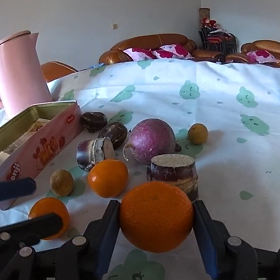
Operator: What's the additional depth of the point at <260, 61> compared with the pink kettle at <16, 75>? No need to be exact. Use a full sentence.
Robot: From the camera, the point at <260, 61> is more distant than the pink kettle at <16, 75> by 2.15 metres.
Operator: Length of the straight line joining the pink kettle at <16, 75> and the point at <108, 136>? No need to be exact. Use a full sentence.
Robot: As the crow flies, the pink kettle at <16, 75> to the point at <108, 136> is 0.33 metres.
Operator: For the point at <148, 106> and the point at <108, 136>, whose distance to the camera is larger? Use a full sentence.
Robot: Comparing the point at <148, 106> with the point at <108, 136>, the object at greater depth is the point at <148, 106>.
